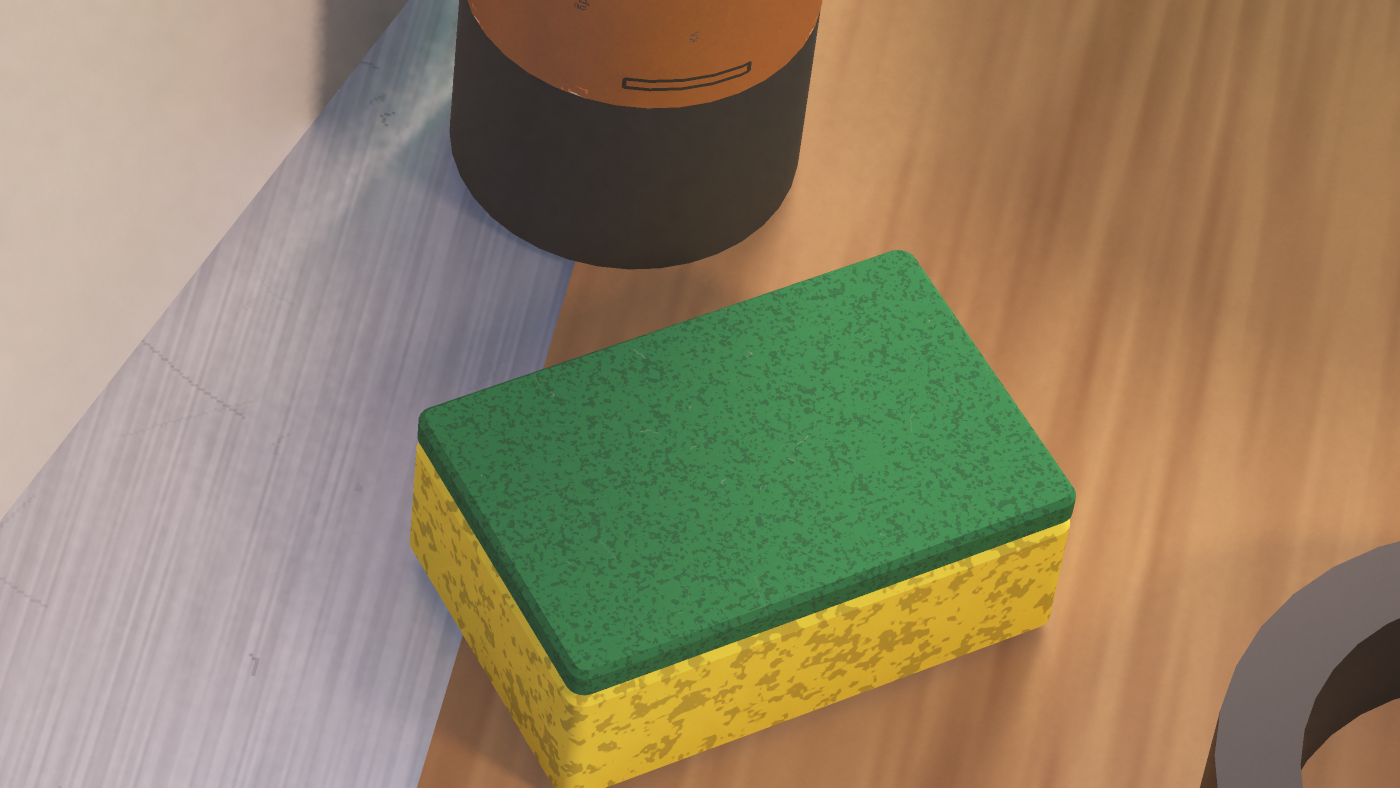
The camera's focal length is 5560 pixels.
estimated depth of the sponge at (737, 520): 86 cm
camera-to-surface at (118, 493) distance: 89 cm
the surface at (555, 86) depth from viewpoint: 90 cm
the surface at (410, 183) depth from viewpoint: 94 cm
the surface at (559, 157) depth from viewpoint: 91 cm
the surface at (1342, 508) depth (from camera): 91 cm
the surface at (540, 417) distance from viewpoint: 87 cm
